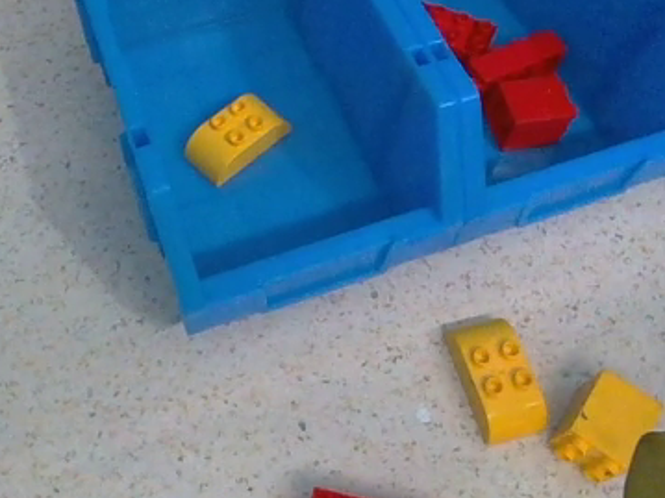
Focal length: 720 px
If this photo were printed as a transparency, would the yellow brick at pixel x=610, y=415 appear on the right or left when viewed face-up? Right.
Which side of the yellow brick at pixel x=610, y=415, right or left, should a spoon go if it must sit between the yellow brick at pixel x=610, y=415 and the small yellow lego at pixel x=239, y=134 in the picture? Left.
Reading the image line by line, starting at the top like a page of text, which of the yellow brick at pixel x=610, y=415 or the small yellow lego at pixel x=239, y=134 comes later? The yellow brick.
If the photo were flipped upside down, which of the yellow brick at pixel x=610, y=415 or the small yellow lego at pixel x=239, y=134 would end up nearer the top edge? The yellow brick.
